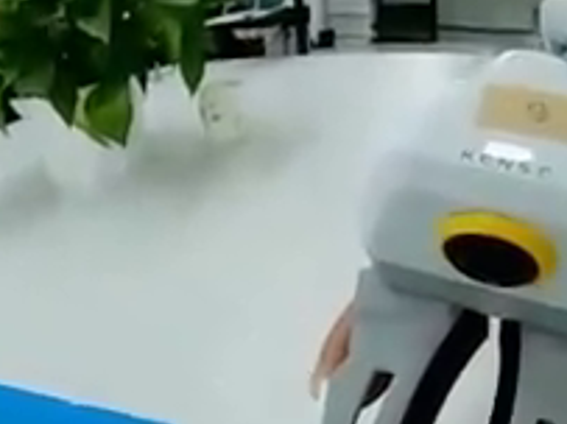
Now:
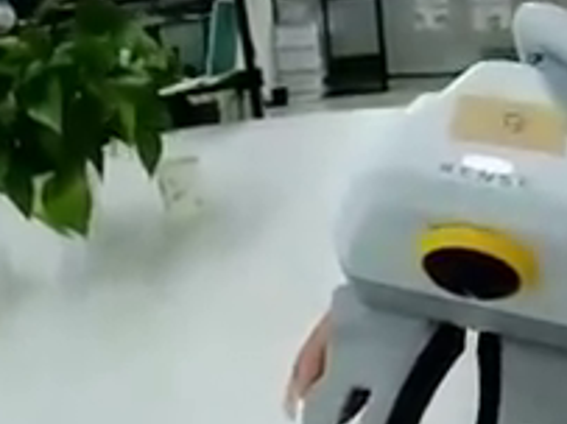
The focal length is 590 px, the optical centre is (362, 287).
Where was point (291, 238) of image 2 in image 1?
[325, 164]
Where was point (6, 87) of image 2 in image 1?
[57, 0]
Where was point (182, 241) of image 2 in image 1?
[220, 160]
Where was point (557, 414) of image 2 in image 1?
moved
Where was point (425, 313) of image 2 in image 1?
moved
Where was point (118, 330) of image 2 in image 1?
[149, 236]
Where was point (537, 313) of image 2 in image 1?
moved
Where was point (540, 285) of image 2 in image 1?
moved
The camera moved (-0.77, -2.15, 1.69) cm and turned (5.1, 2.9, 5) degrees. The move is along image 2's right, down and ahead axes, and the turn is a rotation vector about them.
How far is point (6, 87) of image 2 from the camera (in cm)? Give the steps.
Same point in image 1: (57, 0)
Lens distortion: too large to triangulate
Depth by eye: about 51.8 cm
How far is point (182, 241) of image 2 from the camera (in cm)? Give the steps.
Same point in image 1: (220, 160)
Lens distortion: too large to triangulate
Depth by eye: about 72.6 cm
